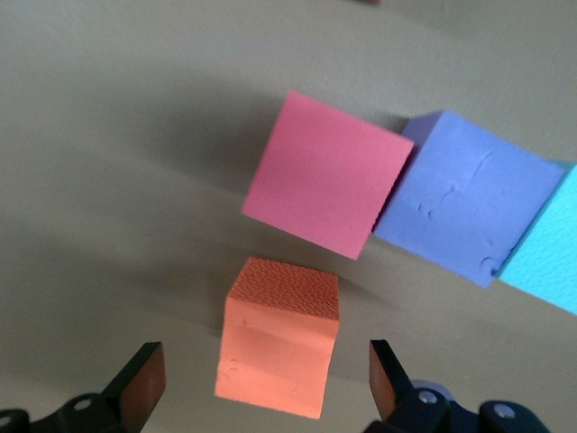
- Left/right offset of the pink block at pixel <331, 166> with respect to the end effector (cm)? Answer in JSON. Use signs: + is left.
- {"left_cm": -2.9}
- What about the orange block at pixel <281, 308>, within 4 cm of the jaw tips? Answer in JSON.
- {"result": true}
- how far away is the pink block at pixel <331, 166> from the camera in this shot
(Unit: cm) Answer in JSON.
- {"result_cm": 15.5}
